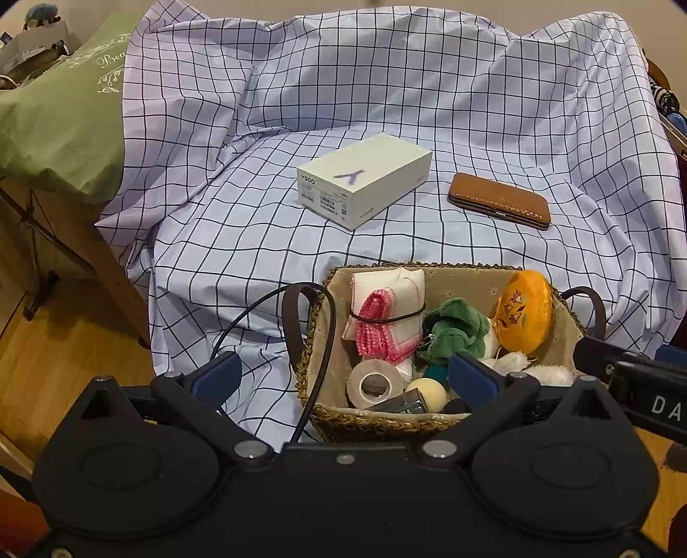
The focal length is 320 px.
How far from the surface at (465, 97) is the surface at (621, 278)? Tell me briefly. I get 43.4cm.
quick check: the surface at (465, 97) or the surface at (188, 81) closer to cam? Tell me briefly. the surface at (188, 81)
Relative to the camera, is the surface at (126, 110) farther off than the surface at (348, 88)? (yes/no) No
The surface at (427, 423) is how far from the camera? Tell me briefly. Roughly 17.0cm from the viewpoint.
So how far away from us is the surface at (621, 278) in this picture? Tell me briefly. It's about 31.8cm away.
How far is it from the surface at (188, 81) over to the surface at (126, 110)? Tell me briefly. 15.2cm
